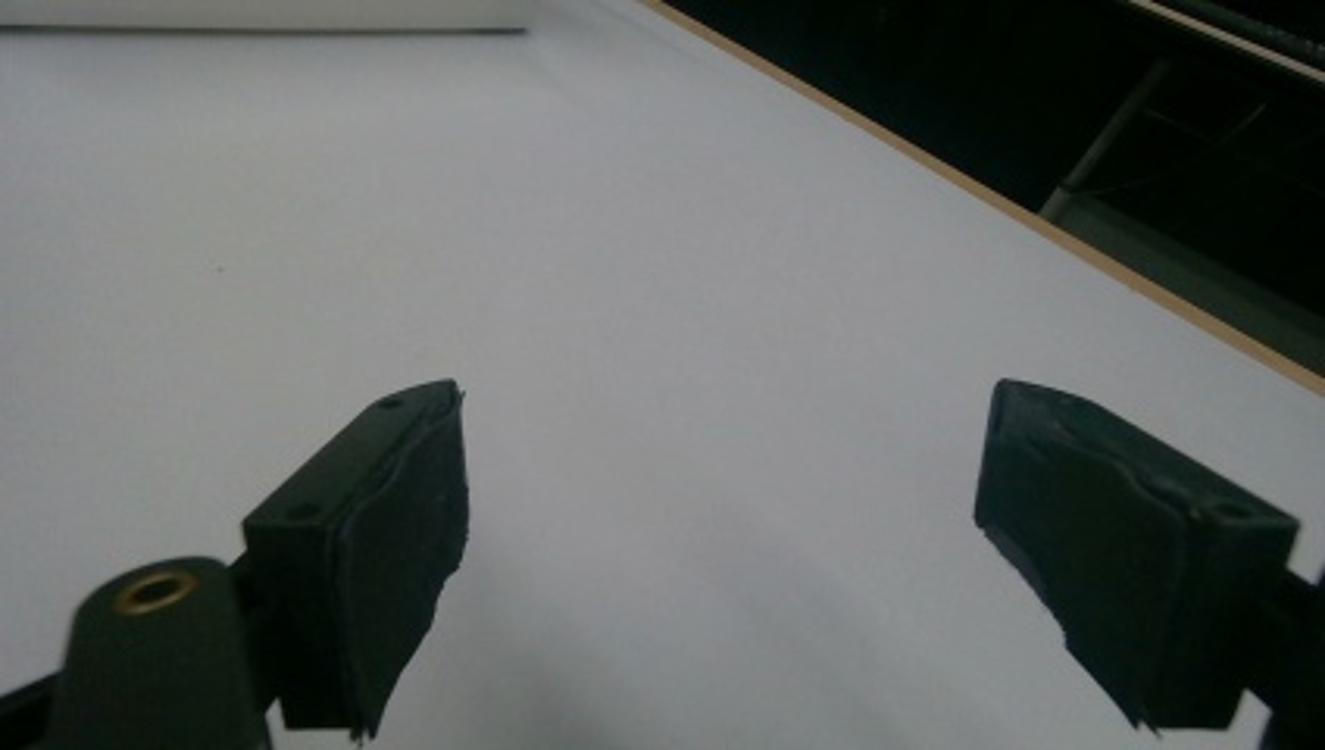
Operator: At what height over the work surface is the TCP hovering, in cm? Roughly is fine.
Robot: 6cm.
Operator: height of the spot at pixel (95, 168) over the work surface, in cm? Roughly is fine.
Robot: 0cm.
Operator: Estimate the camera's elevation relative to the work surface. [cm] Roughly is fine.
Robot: 14cm.
